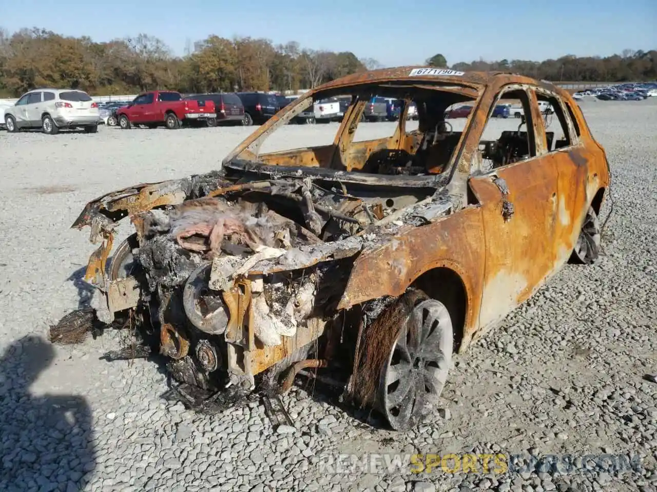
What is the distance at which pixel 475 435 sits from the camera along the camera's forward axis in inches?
116

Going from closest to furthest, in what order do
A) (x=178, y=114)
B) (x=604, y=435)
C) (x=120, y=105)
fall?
(x=604, y=435), (x=178, y=114), (x=120, y=105)

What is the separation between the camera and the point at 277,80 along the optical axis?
67625 millimetres

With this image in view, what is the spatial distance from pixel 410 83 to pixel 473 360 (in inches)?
84.5

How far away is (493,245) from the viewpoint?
132 inches

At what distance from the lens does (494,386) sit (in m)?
3.44

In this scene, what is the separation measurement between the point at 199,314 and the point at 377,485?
1199 millimetres

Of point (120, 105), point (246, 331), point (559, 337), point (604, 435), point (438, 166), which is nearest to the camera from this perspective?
point (246, 331)

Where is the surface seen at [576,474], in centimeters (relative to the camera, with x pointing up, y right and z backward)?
(-115, 124, -266)

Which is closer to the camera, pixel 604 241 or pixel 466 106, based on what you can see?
pixel 466 106

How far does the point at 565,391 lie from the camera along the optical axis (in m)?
3.38

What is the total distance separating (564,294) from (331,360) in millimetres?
2818

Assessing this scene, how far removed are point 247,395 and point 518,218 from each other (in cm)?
211

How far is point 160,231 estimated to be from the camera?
334 centimetres

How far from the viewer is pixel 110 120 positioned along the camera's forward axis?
25.5 m

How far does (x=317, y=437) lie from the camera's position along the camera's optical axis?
2.94 m

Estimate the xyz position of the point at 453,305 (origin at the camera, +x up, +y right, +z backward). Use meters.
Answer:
(-0.37, 0.79, -3.36)

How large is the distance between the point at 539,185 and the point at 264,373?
7.79 ft

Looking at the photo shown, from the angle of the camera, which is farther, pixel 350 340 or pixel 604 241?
pixel 604 241

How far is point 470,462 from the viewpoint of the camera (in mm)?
2750

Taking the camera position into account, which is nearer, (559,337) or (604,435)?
(604,435)

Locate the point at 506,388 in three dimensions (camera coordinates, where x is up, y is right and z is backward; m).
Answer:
(-0.92, 1.14, -3.42)

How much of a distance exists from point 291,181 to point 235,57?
59619 mm
